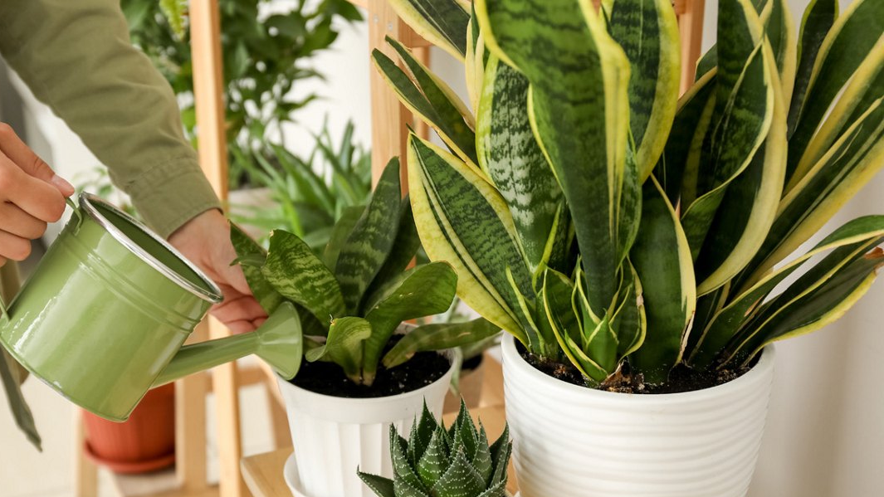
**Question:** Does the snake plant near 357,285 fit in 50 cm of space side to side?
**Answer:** yes

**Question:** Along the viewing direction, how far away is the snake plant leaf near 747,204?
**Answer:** Roughly 107.0 cm.

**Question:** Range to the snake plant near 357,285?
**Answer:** I'd estimate 127.6 cm.

